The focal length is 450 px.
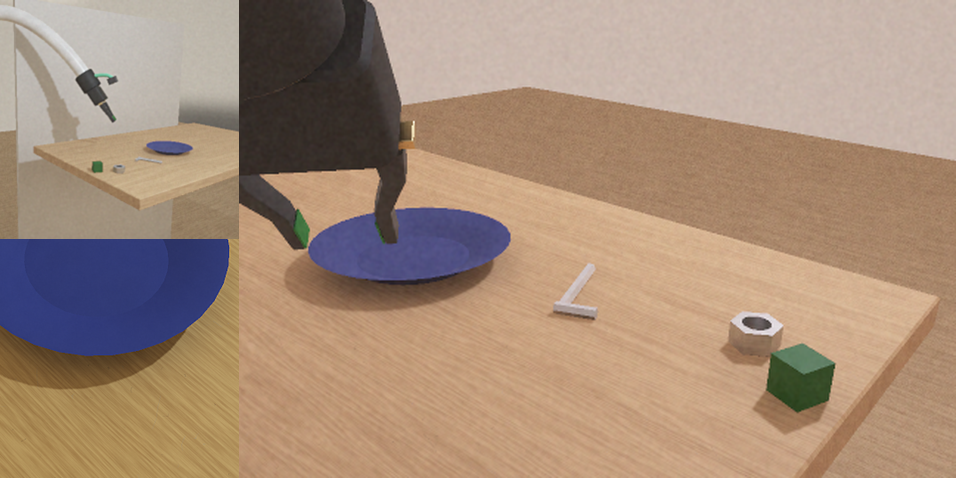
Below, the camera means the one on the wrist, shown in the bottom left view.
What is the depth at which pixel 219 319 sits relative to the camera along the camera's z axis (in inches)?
11.47

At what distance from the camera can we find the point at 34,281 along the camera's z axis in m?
0.30

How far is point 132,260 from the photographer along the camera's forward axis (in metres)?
0.31

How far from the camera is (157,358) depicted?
27.6 centimetres
